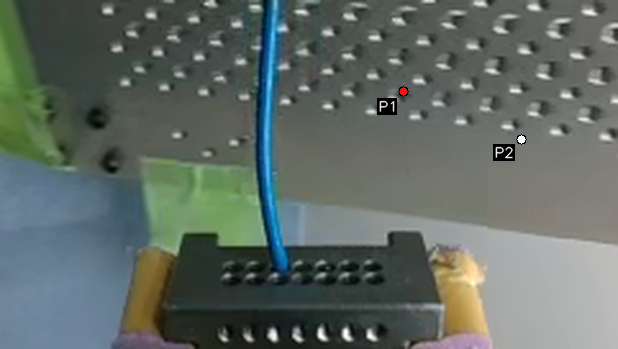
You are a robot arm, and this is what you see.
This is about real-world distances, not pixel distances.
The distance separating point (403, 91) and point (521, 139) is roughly 5.6 cm.
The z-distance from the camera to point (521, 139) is 34.1 cm.
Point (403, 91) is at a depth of 34.2 cm.
